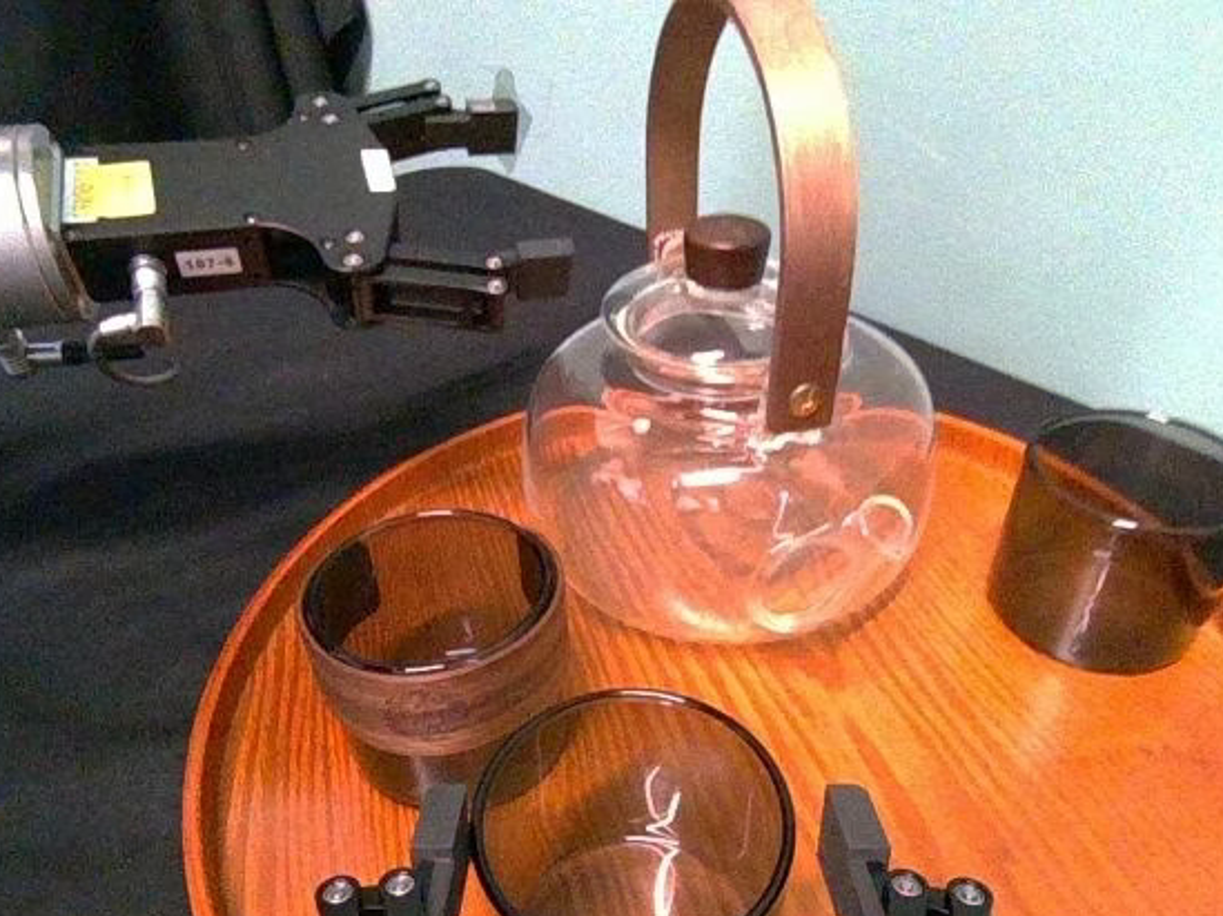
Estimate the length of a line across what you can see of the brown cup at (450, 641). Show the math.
Actual span: about 6.7 cm
Edges: (332, 704), (562, 582)
Span in the image = sqrt((562 - 332)^2 + (704 - 582)^2) = 260 px
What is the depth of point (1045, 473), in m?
0.26
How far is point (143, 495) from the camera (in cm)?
39.3
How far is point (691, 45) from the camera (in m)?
0.26
